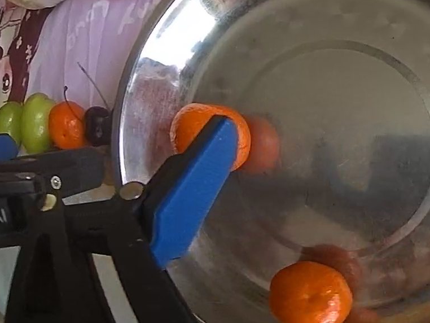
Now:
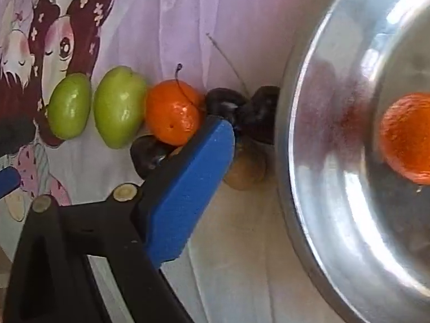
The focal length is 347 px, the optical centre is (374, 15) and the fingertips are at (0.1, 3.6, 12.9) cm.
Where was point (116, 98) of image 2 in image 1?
[33, 118]
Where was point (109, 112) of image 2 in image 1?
[29, 128]
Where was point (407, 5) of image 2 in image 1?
[211, 37]
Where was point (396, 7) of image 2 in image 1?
[203, 38]
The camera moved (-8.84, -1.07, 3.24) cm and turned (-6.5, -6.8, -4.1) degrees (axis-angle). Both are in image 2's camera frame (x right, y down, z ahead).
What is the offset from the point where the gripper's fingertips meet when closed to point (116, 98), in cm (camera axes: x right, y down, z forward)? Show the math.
Match in image 1: (33, 118)
Lens distortion: too large to triangulate
Estimated depth ≈ 16.4 cm
Right of the camera ≈ -15.7 cm
Down from the camera ≈ 5.0 cm
Offset = (right, down, depth) − fingertips = (-15.7, 5.0, 16.4) − (0.1, 3.6, 12.9) = (-15.8, 1.4, 3.5) cm
Between the fingers? no
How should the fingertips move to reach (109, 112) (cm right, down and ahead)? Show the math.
Match in image 1: (29, 128)
Lens distortion: too large to triangulate
Estimated depth ≈ 16.0 cm
Right of the camera ≈ -16.1 cm
Down from the camera ≈ 5.8 cm
Offset = (right, down, depth) − fingertips = (-16.1, 5.8, 16.0) − (0.1, 3.6, 12.9) = (-16.2, 2.2, 3.1) cm
Between the fingers? no
